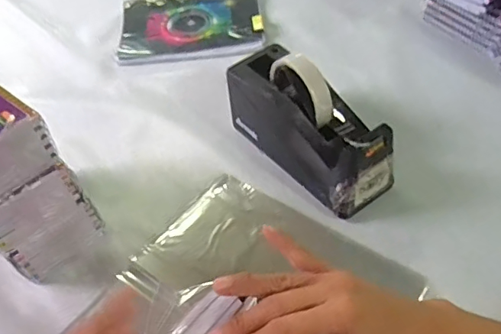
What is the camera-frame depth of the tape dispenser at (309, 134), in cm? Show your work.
Edges: (234, 63), (384, 193)
Real size across the line of sight ≈ 21.9 cm
Size in the image = sqrt((384 - 234)^2 + (193 - 63)^2) = 198 px
Focal length ≈ 490 px
Distance = focal length * real size / size in the image = 490 * 21.9 / 198 = 54.2 cm
